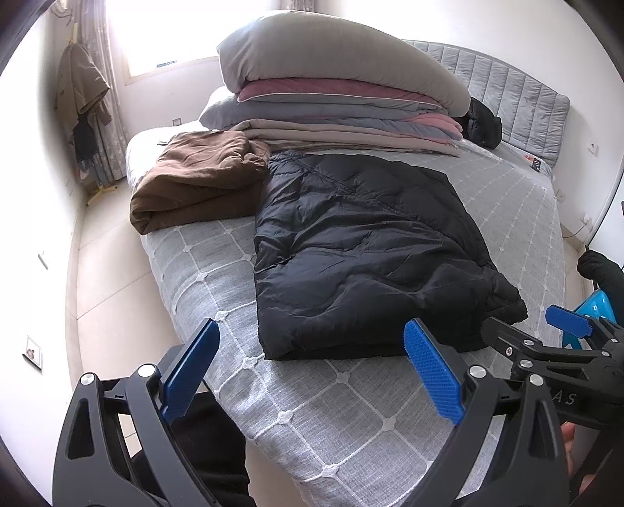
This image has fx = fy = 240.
Q: At which pixel can you see the folded brown garment, and how far away, in mm?
A: (199, 176), 260mm
Q: Does the photo show a bed?
A: yep
Q: Check whether the distance from the camera to the black jacket located at (363, 257) exceeds 340mm.
A: nope
Q: Can you estimate how far the spot at pixel (197, 148) is from the spot at pixel (247, 316)?
A: 312mm
